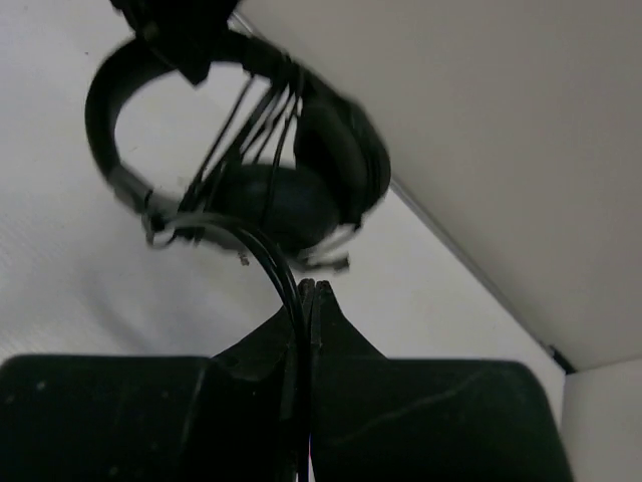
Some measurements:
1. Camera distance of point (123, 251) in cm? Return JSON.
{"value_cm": 39.3}
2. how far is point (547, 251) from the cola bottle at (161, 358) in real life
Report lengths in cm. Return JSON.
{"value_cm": null}
